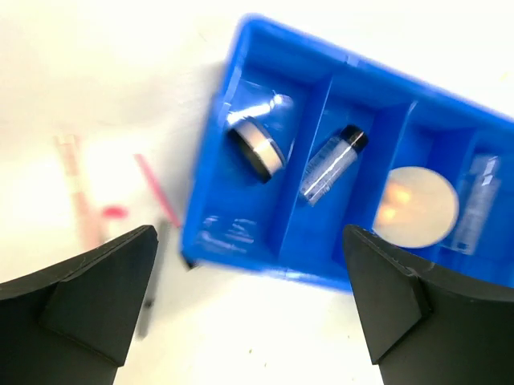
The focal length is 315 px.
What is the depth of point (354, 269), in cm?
13.2
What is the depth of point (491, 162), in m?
0.356
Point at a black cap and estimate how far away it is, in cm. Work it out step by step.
Pixel: (354, 137)
Edges: (345, 128), (364, 146)
Size in the image = sqrt((364 - 345)**2 + (146 - 128)**2) = 26 px
Physical size ~ 2.7 cm
Distance = focal length * physical size / size in the image = 315 * 2.7 / 26 = 32.7 cm
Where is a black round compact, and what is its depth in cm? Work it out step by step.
Pixel: (255, 149)
Edges: (238, 121), (275, 172)
Size in the image = sqrt((275 - 238)**2 + (172 - 121)**2) = 63 px
Physical size ~ 5.5 cm
Distance = focal length * physical size / size in the image = 315 * 5.5 / 63 = 27.5 cm
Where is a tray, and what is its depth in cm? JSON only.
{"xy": [242, 241], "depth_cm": 32.4}
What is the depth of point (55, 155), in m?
0.298
